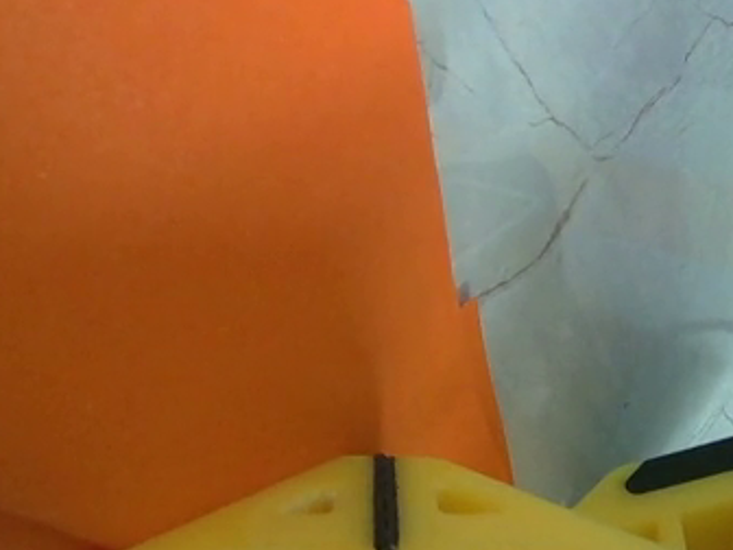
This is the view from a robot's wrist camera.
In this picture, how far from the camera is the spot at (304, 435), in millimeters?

86 millimeters

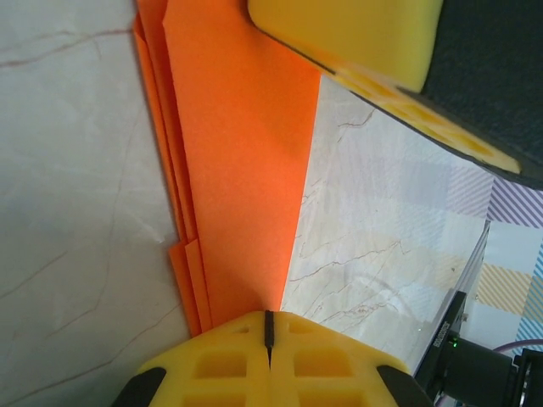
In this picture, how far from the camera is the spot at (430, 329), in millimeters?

323 millimeters

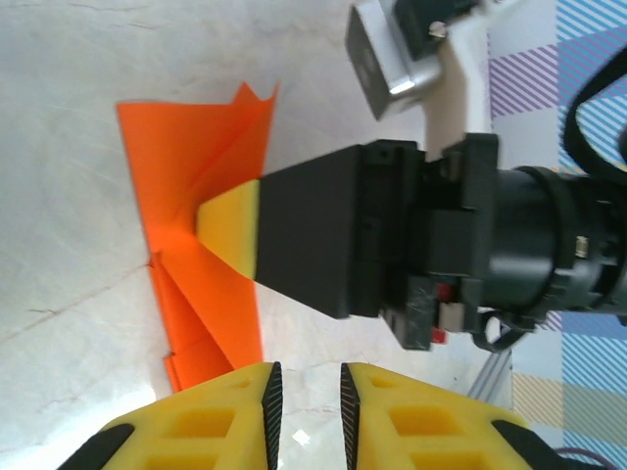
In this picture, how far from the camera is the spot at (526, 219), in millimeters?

132 millimeters

